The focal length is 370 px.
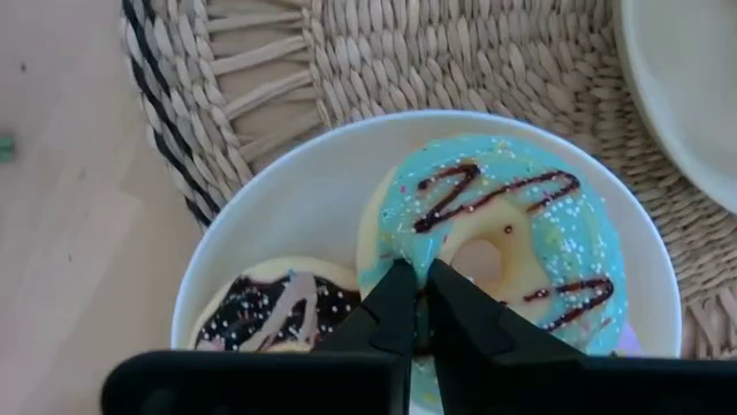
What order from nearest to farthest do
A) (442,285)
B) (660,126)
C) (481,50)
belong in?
(442,285) → (660,126) → (481,50)

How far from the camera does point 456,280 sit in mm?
87

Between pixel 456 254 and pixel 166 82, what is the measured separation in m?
0.123

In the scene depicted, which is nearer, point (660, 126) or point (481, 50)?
point (660, 126)

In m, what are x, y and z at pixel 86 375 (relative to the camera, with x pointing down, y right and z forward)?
(0.073, -0.127, 0.165)

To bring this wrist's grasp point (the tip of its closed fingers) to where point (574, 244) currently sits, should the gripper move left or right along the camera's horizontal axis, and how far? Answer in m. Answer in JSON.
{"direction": "right", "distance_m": 0.047}

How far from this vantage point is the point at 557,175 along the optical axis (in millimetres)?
111

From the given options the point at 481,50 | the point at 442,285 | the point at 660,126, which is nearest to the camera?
the point at 442,285

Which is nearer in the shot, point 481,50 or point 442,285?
point 442,285

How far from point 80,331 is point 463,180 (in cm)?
17.3

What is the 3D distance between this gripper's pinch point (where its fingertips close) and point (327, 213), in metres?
0.047

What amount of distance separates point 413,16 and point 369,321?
119mm

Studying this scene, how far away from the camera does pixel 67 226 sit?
0.150 m

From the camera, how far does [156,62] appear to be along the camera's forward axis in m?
0.138

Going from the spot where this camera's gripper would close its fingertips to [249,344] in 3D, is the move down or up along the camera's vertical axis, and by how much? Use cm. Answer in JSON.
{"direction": "down", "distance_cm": 2.5}

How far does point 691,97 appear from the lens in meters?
0.143

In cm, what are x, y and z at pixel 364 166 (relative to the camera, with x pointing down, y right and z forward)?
(-1.7, -0.3, 13.6)

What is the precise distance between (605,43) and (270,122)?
0.134 m

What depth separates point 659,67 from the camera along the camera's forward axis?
0.139 m

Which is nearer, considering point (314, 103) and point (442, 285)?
point (442, 285)

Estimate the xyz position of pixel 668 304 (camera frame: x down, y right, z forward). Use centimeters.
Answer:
(3.6, 11.5, 14.3)

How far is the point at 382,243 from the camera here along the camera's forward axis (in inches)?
4.17

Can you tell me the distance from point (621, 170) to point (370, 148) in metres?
0.110

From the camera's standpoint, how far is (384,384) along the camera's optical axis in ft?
0.118

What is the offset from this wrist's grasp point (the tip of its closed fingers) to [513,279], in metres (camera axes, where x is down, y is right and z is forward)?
(0.001, 0.032, 0.000)

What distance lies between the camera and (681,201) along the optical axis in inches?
6.34

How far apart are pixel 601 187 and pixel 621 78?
5.0 cm
